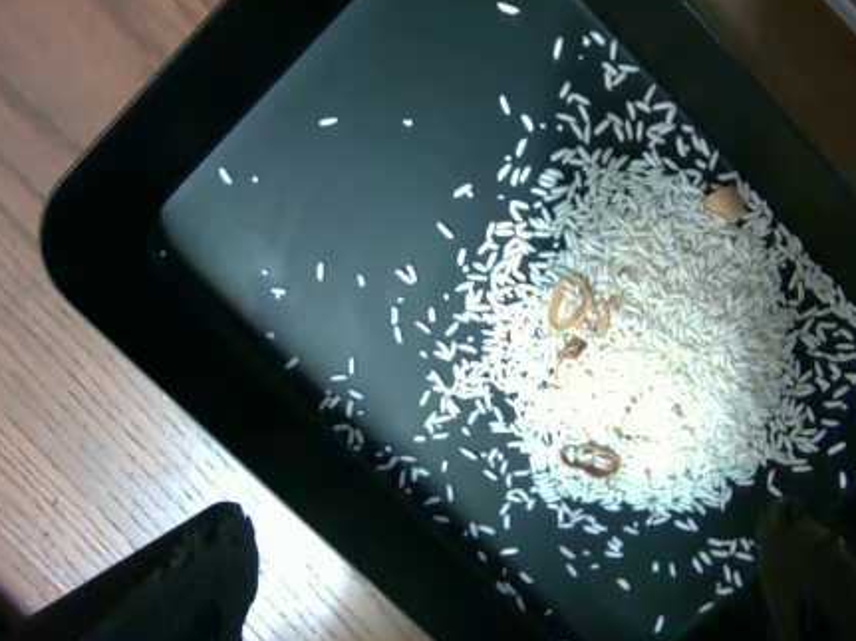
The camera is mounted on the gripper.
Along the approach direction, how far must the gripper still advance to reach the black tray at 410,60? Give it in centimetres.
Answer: ~15.7 cm
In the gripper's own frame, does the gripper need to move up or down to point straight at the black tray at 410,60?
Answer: up
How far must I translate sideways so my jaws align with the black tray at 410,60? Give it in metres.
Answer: left by 0.030 m
